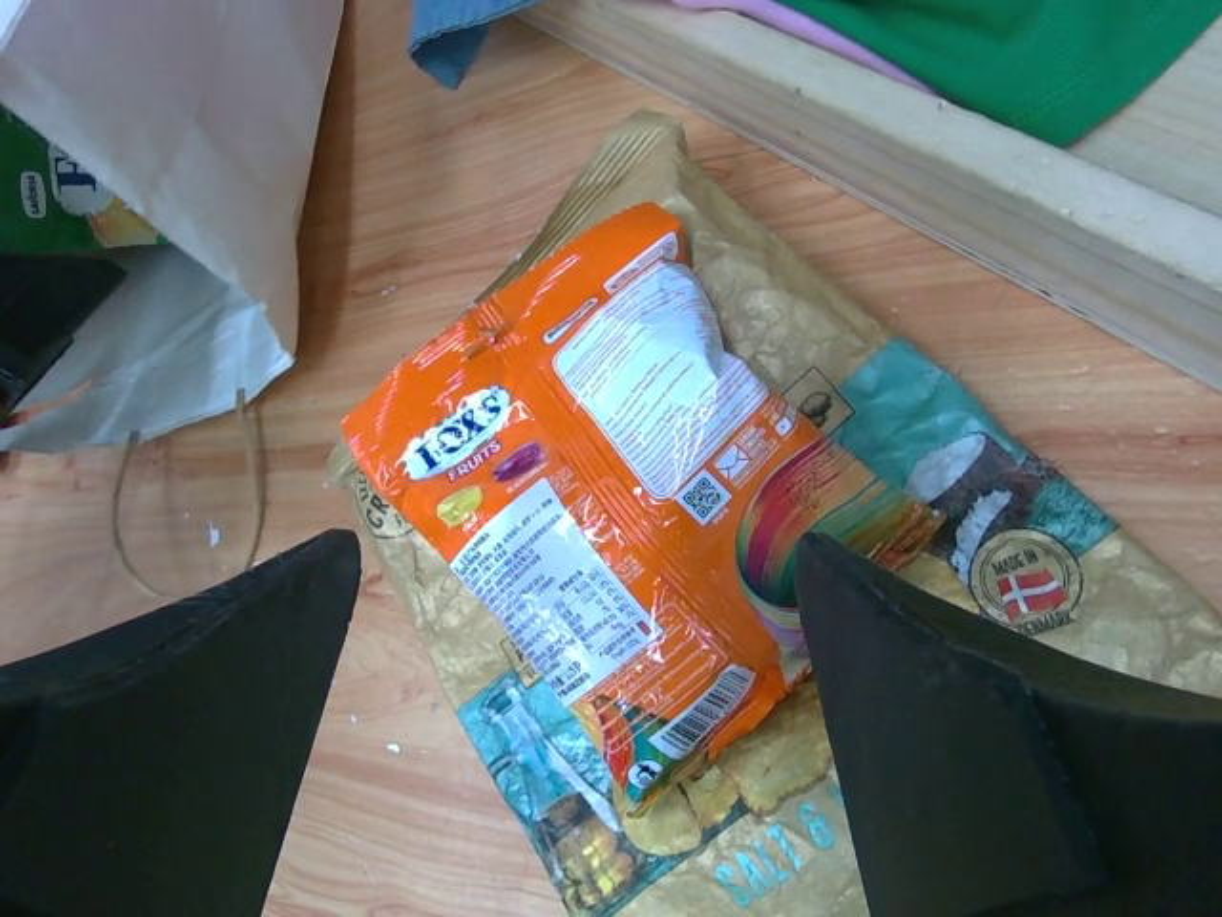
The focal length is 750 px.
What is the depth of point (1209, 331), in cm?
19.0
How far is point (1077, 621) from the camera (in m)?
0.208
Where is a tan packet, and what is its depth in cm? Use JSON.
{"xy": [1024, 554], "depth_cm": 21.8}
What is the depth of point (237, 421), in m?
0.407
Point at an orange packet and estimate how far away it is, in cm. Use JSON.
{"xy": [600, 467], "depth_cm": 22.2}
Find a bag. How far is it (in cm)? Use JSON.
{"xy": [167, 138], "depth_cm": 30.7}
